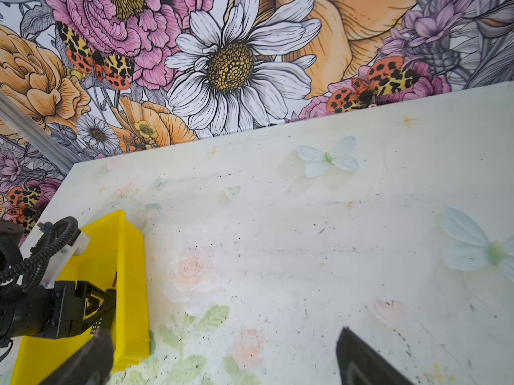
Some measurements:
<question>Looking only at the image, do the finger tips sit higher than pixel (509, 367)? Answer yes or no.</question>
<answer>yes</answer>
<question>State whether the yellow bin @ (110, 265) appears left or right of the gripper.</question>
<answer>left</answer>
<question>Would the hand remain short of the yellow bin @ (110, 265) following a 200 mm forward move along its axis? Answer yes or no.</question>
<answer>yes</answer>
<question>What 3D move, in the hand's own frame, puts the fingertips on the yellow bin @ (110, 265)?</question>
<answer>left by 223 mm / down by 205 mm / forward by 300 mm</answer>
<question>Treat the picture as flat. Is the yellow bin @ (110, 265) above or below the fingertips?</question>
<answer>above</answer>
